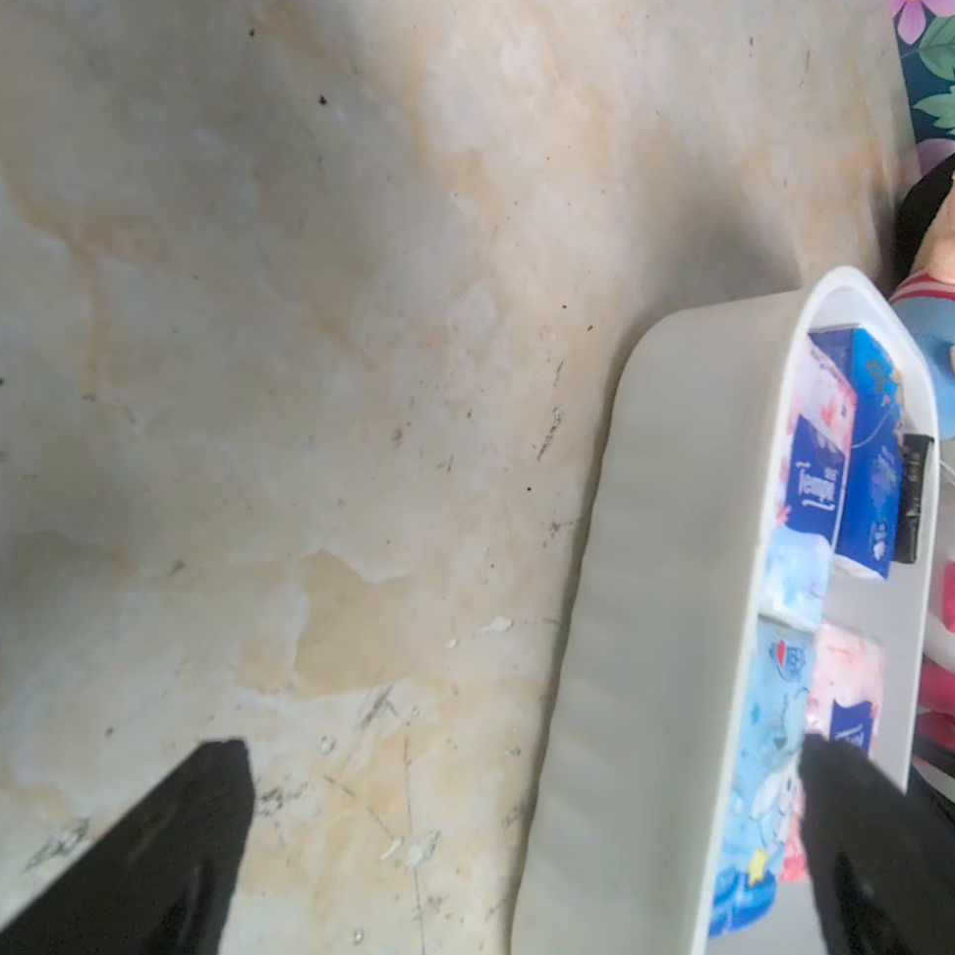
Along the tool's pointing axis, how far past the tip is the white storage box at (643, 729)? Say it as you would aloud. two inches
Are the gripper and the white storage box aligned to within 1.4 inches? no
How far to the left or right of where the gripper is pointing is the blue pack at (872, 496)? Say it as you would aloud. right four inches
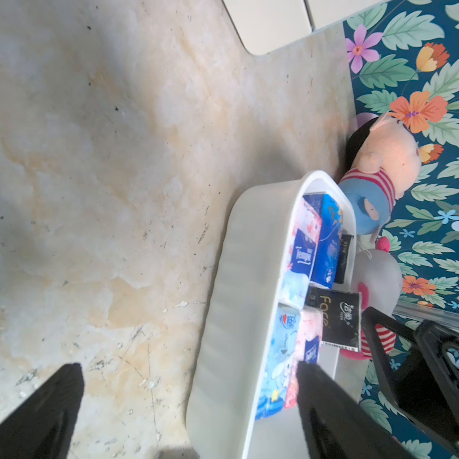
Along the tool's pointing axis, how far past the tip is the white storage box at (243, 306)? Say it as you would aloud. three inches
